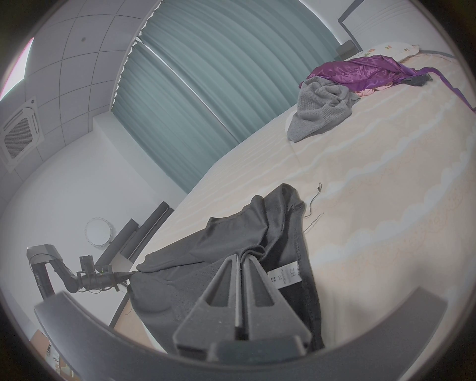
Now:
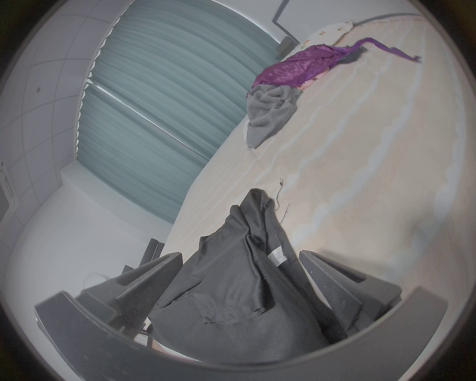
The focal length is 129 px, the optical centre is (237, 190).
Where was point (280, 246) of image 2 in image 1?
[296, 261]
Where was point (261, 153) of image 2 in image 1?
[301, 149]
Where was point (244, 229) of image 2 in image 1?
[261, 226]
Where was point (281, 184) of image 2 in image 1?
[319, 189]
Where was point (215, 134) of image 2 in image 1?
[253, 118]
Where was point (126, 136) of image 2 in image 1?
[165, 99]
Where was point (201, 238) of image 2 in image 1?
[211, 218]
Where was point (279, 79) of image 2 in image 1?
[338, 78]
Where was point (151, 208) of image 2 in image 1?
[172, 174]
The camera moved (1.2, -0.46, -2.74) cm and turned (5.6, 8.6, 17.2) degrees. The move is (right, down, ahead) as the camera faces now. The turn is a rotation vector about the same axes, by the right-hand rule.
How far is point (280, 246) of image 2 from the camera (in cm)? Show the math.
Match in image 1: (296, 261)
Lens distortion: too large to triangulate
Depth ≈ 13.1 cm
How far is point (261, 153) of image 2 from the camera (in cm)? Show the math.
Match in image 1: (301, 149)
Lens distortion: too large to triangulate
Depth ≈ 31.2 cm
